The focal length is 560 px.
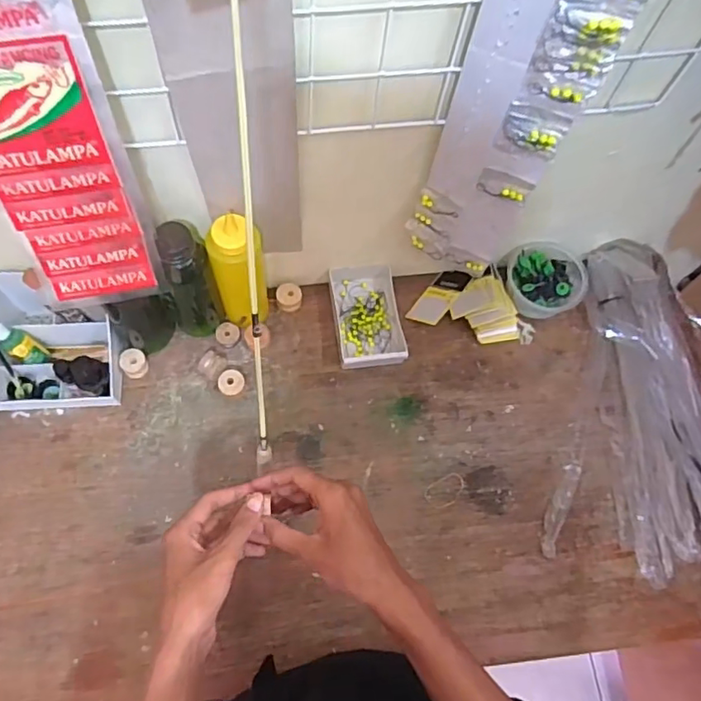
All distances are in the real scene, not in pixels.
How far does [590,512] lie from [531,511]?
3.03 inches

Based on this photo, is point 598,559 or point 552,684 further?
point 552,684

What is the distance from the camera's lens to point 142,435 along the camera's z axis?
2.248 ft

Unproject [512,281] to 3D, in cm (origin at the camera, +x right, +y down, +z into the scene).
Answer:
(20.8, -8.7, 75.1)

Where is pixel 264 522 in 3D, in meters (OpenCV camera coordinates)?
(-0.076, 0.150, 0.481)

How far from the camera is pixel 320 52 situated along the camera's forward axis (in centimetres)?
45.4

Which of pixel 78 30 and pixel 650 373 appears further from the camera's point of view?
pixel 650 373

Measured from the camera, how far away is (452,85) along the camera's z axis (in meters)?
0.50

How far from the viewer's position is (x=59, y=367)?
65.1cm

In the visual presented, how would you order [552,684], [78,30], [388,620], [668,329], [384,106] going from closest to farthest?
[78,30] < [388,620] < [384,106] < [668,329] < [552,684]

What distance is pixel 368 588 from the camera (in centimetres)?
43.8

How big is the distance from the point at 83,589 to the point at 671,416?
2.372ft

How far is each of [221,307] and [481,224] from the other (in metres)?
0.33

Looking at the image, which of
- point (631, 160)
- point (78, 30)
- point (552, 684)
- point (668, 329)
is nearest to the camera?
point (78, 30)

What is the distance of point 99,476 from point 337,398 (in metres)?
0.31

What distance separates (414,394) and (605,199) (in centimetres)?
32.4

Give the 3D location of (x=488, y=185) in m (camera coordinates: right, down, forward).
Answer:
(0.131, -0.157, 0.563)

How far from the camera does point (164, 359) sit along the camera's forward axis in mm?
733

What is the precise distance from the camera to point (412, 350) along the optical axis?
2.454 ft

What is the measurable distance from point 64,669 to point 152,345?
381 mm

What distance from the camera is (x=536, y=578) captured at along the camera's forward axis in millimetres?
661

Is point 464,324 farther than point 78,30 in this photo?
Yes

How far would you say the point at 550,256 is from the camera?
2.512 feet
